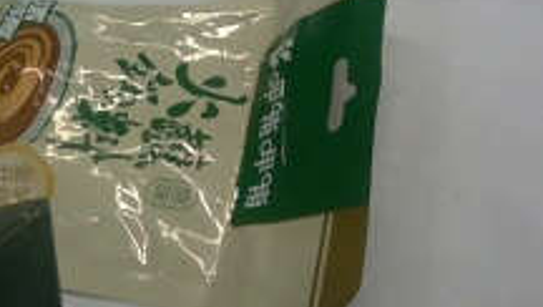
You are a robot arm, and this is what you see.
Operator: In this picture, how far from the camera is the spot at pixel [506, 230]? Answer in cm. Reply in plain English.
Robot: The depth of the spot at pixel [506, 230] is 15.8 cm.
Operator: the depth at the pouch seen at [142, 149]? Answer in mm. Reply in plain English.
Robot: Looking through the camera, the pouch seen at [142, 149] is about 179 mm away.
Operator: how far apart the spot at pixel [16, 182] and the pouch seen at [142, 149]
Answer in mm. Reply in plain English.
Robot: The distance of the spot at pixel [16, 182] from the pouch seen at [142, 149] is about 41 mm.
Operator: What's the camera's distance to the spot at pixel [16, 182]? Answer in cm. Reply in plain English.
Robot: Looking through the camera, the spot at pixel [16, 182] is about 17.5 cm away.
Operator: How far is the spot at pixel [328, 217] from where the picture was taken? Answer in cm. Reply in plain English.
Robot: The distance between the lens and the spot at pixel [328, 217] is 14.0 cm.
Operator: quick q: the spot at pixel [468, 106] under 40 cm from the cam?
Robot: yes
